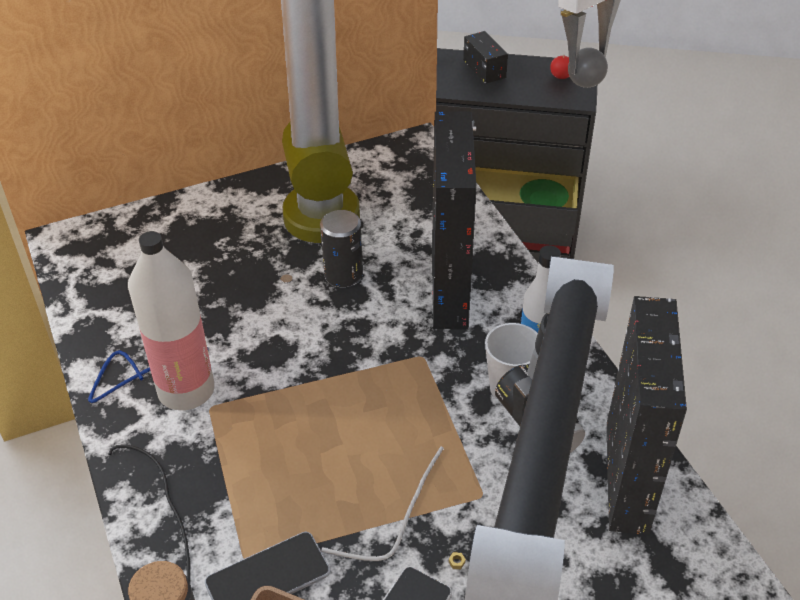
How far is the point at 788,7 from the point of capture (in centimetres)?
377.8

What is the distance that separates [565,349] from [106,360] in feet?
2.785

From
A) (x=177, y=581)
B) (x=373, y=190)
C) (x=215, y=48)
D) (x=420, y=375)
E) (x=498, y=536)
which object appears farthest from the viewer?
(x=373, y=190)

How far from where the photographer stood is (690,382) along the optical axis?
2.825 metres

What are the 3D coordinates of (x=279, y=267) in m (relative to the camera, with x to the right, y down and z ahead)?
(-0.207, -0.056, 1.804)

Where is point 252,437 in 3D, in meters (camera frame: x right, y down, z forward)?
(-0.218, 0.203, 1.551)

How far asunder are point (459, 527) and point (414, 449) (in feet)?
0.475

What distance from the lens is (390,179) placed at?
196.8cm

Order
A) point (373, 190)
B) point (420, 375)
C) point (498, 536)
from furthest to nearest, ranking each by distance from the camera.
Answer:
1. point (373, 190)
2. point (420, 375)
3. point (498, 536)

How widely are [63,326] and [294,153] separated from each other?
0.472m

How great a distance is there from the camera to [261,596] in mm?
1323

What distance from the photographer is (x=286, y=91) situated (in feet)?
6.250

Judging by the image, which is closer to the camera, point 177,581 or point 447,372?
point 177,581

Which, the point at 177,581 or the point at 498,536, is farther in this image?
the point at 177,581

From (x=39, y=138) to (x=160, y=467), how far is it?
63.1 centimetres

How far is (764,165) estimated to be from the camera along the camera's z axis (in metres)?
3.473

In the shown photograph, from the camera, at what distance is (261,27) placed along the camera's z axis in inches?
70.73

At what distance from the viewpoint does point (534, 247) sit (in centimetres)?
318.1

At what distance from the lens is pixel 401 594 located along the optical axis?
53.62 inches

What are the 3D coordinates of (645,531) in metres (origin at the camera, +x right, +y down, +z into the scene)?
(0.333, 0.314, 1.424)

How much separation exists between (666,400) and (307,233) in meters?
0.791

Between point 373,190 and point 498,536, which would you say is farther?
point 373,190

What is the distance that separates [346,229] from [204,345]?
1.009 ft
